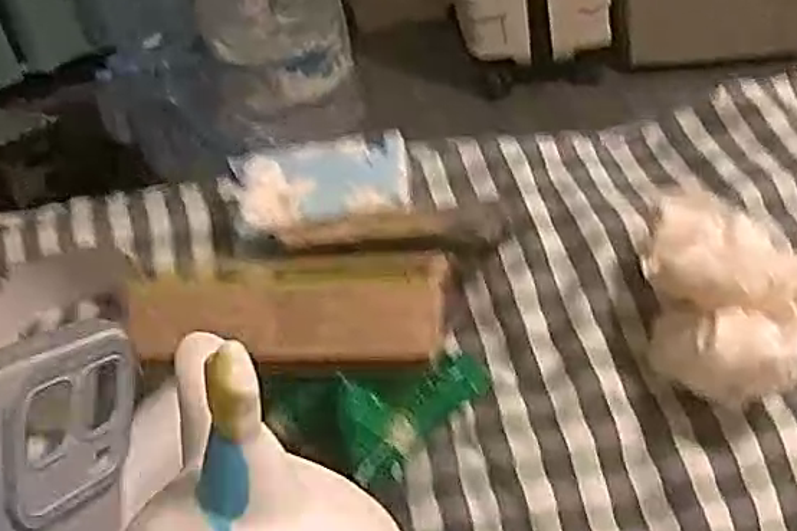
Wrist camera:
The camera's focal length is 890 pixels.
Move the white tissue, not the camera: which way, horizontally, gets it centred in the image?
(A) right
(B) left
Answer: B
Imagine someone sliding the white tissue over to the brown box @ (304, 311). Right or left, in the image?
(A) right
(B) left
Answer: B
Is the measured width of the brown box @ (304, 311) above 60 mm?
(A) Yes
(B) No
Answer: B
